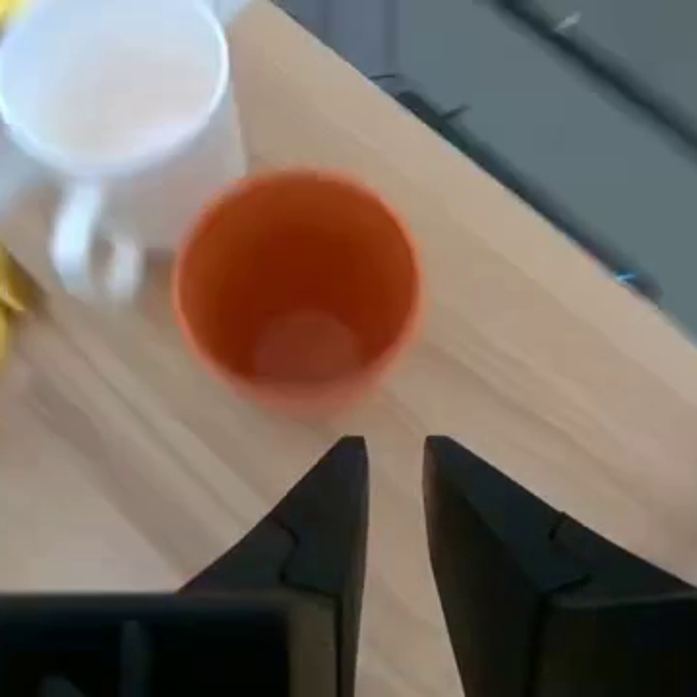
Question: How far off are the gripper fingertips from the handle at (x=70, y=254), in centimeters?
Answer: 16.8 centimeters

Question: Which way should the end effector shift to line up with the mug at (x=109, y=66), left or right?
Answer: left

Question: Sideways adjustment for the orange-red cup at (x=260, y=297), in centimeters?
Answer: 4.6 centimeters left

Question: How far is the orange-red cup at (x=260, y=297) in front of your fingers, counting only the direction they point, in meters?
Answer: 0.168 meters

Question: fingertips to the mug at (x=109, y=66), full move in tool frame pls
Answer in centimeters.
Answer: 10.4 centimeters left, 7.4 centimeters up and 17.6 centimeters forward

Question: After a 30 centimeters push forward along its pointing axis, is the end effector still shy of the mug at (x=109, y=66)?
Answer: no

